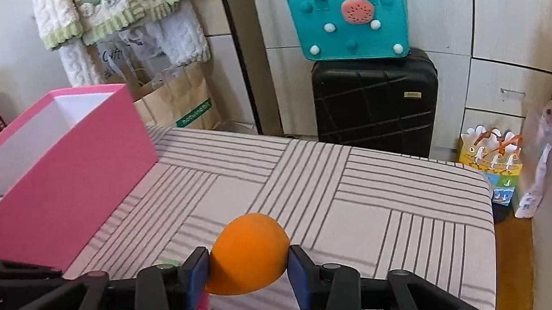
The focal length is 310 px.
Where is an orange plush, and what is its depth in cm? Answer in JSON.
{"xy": [248, 255], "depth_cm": 13.9}
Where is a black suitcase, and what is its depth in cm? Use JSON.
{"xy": [369, 104], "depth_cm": 75.9}
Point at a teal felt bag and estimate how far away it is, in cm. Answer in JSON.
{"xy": [346, 17], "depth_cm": 65.3}
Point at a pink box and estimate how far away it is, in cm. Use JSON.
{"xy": [64, 164], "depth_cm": 26.4}
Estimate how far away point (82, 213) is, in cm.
29.3
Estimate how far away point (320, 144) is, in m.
0.335
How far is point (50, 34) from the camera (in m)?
0.708
